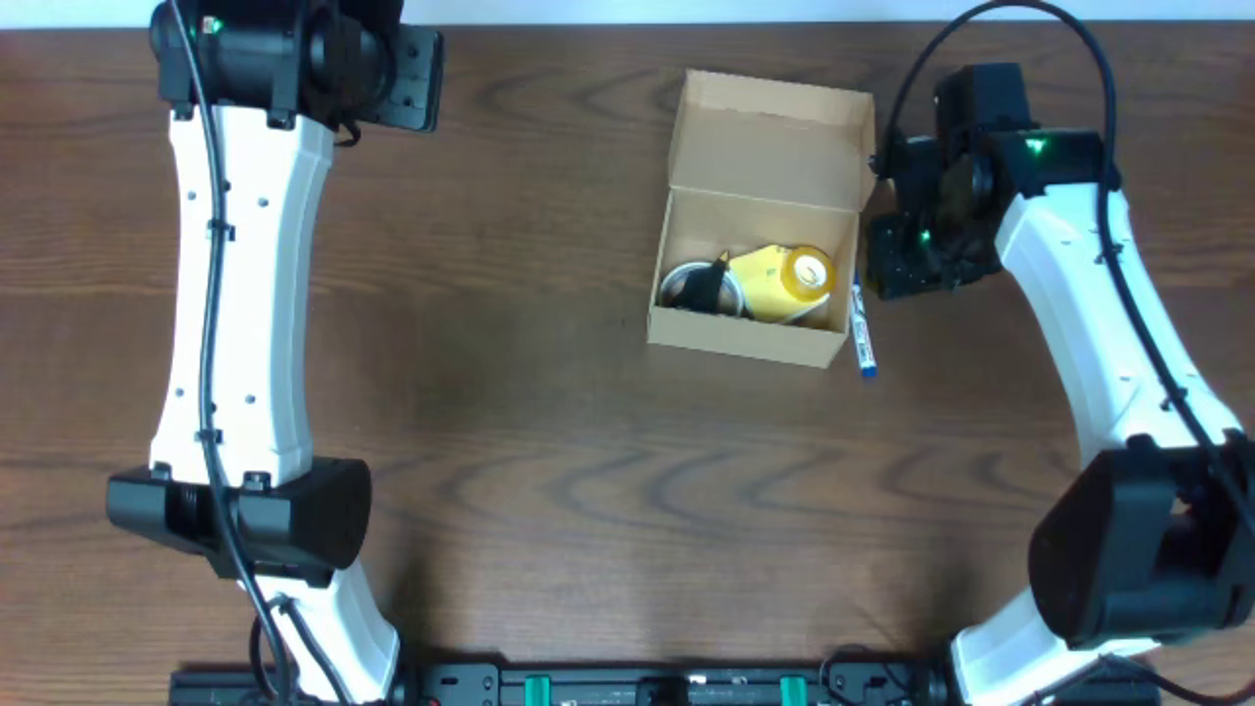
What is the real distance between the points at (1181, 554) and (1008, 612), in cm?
15.5
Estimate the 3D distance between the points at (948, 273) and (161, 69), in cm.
56.0
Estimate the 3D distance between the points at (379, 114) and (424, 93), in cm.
3.4
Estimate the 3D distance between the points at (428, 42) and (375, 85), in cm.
6.4
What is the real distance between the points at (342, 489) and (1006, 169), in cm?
43.2
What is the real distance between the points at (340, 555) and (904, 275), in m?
0.478
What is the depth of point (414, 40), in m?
0.586
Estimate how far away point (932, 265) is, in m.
0.705
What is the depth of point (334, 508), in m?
0.479
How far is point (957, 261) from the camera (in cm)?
68.0
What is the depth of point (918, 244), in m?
0.702
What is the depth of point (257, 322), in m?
0.422
